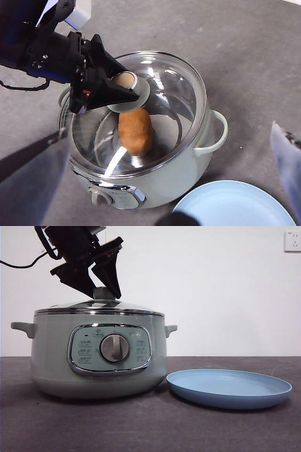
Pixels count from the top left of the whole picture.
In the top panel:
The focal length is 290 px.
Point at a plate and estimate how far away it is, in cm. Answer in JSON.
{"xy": [236, 210], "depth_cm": 45.5}
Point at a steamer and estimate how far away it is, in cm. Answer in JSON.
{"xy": [174, 174], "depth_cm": 41.9}
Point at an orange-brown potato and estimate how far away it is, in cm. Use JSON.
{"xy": [136, 130], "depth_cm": 46.5}
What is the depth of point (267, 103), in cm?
57.7
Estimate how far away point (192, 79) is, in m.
0.476
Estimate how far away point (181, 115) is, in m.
0.551
